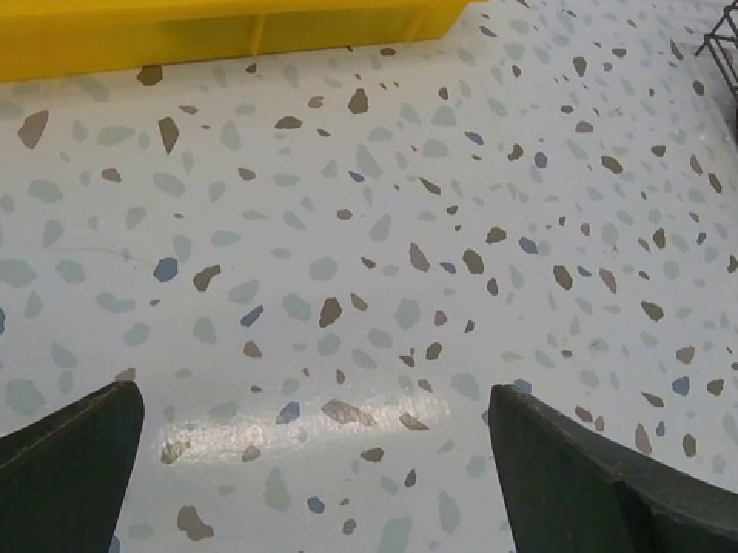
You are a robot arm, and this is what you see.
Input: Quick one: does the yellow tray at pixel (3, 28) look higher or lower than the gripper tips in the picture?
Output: Higher.
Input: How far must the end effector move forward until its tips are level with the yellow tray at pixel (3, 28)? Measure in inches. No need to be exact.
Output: 9 in forward.
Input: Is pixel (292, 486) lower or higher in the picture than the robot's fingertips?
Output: Lower.
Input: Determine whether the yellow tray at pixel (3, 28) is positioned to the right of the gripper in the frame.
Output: no
